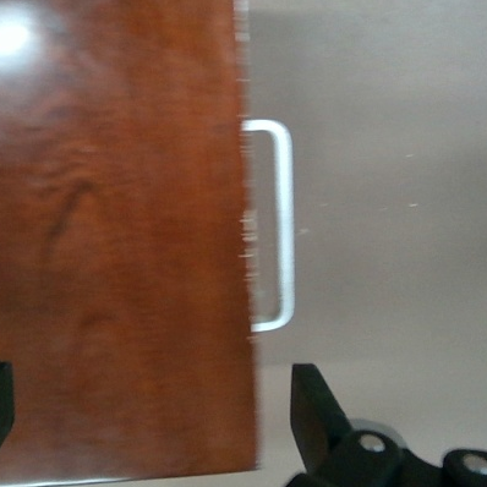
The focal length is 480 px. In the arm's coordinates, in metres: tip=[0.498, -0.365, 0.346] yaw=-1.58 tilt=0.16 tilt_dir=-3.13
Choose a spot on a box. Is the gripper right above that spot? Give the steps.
Box: at (56, 228)
Spot straight below the gripper: (163, 252)
Offset right in the image ~ -0.066 m
Offset up in the image ~ 0.017 m
Image right, in the arm's axes = (cos(yaw), sin(yaw)) = (cos(-1.58), sin(-1.58)) = (-0.009, -1.000)
Image up, in the arm's axes = (-sin(yaw), cos(yaw)) = (1.000, -0.009)
Move = offset right * image right + offset up * image up = -0.066 * (-0.009, -1.000) + 0.017 * (1.000, -0.009) = (0.018, 0.066) m
New position = tip + move = (0.498, -0.365) + (0.018, 0.066) = (0.516, -0.299) m
Length of the move = sqrt(0.018**2 + 0.066**2) = 0.068 m
Lined up (within 0.02 m)? 0.068 >= 0.02, so no
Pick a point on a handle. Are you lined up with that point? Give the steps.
Handle: at (285, 225)
Spot straight below the gripper: (163, 252)
Offset right in the image ~ 0.124 m
Offset up in the image ~ -0.048 m (as if seen from straight overhead; perspective puts the point's pixel above the landing spot)
Image right, in the arm's axes = (cos(yaw), sin(yaw)) = (cos(-1.58), sin(-1.58)) = (-0.009, -1.000)
Image up, in the arm's axes = (-sin(yaw), cos(yaw)) = (1.000, -0.009)
Move = offset right * image right + offset up * image up = 0.124 * (-0.009, -1.000) + (-0.048) * (1.000, -0.009) = (-0.049, -0.124) m
New position = tip + move = (0.498, -0.365) + (-0.049, -0.124) = (0.449, -0.489) m
Length of the move = sqrt((-0.049)**2 + (-0.124)**2) = 0.133 m
Lined up (within 0.02 m)? 0.133 >= 0.02, so no
